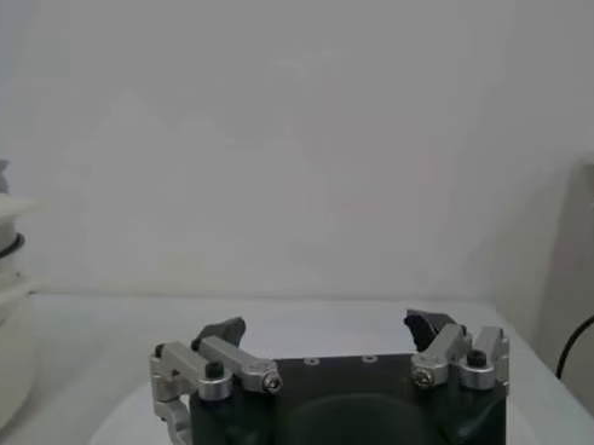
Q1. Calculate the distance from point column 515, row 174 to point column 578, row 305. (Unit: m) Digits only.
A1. 0.215

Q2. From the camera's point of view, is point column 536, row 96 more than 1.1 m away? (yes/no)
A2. No.

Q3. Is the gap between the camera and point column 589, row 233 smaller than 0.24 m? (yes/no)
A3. No.

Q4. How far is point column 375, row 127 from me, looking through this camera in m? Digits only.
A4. 0.557

